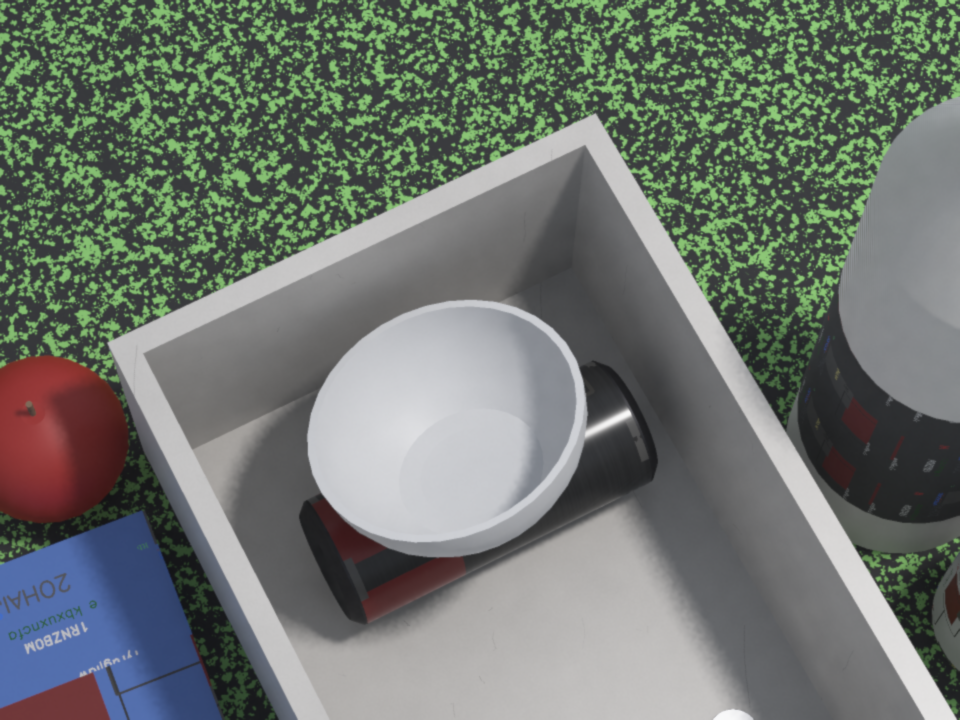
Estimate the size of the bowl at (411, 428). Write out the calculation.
True size ≈ 10.5 cm
Endpoints: (309, 428), (585, 428)
Apparent size = 585 - 309 = 276 px
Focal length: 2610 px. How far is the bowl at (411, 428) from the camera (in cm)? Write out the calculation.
Distance = focal length × true size / apparent size = 2610 × 10.5 / 276 = 99.3 cm
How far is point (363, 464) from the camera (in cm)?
98.3
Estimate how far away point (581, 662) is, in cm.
102.0
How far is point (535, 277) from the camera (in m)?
1.069
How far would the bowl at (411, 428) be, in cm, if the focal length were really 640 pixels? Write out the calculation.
Distance = focal length × true size / apparent size = 640 × 10.5 / 276 = 24.3 cm
